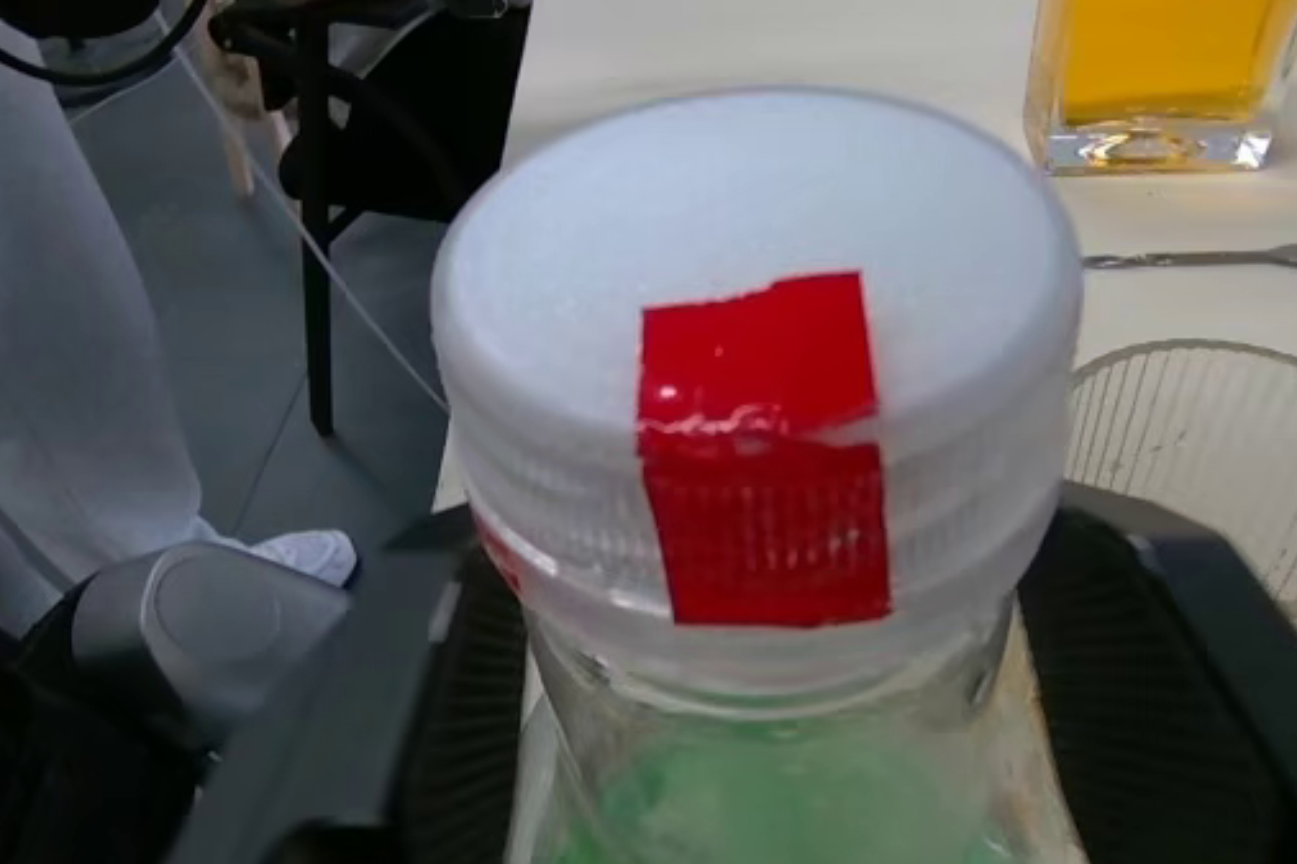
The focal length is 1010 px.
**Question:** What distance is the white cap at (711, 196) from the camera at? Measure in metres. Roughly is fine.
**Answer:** 0.07 metres

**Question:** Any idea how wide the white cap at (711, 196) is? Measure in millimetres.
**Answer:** 40 millimetres

